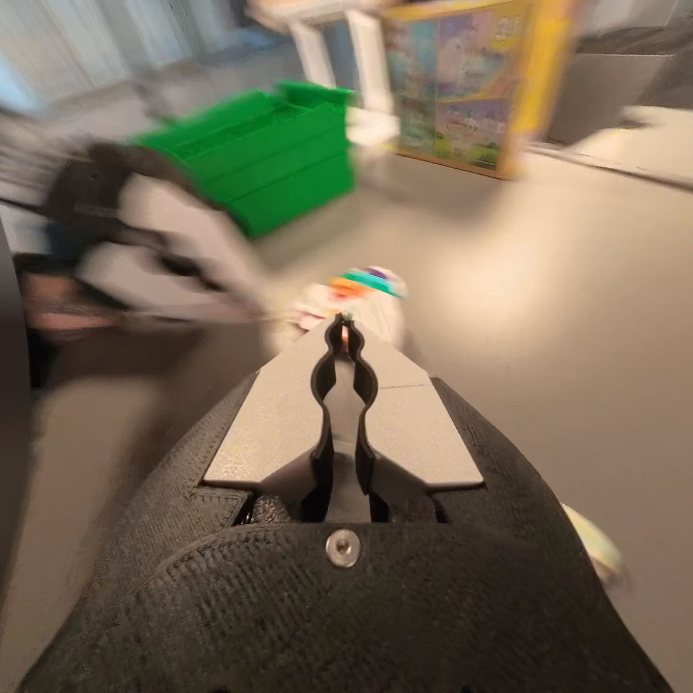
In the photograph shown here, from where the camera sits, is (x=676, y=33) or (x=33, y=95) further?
(x=676, y=33)

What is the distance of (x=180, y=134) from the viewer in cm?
40.4

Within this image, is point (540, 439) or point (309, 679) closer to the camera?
point (309, 679)

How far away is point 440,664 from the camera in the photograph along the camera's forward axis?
0.038 metres

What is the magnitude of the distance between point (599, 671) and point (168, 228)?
19.5 cm

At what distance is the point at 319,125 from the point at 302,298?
216 mm

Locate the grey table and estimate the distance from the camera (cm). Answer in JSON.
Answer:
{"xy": [525, 300], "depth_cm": 22.5}

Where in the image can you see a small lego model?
(362, 294)

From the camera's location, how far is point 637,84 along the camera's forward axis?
348 mm

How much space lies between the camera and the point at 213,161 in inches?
11.11

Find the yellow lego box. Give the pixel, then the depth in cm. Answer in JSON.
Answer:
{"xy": [469, 86], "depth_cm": 31.0}

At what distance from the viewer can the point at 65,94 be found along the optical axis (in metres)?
1.907

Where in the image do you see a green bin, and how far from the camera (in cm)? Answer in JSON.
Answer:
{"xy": [262, 165], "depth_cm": 30.9}

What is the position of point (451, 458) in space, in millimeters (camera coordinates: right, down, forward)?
(25, 27, 69)

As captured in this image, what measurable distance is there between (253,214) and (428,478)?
0.355m

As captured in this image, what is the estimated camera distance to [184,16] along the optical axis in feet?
6.271

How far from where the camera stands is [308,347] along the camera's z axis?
110 millimetres

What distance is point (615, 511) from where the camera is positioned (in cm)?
14.0

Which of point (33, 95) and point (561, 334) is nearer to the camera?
point (561, 334)

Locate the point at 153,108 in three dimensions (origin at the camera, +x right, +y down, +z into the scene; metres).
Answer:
(-1.397, -1.724, 2.109)

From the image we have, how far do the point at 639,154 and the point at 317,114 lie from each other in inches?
14.10
